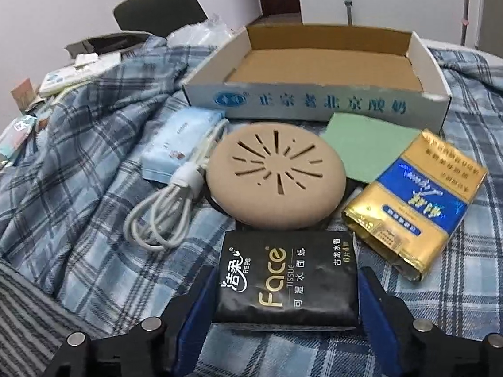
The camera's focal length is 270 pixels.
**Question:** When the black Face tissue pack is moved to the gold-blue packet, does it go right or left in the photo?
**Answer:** right

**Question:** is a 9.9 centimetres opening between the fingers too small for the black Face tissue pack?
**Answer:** no

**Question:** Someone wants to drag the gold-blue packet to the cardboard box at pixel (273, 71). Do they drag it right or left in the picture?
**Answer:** left

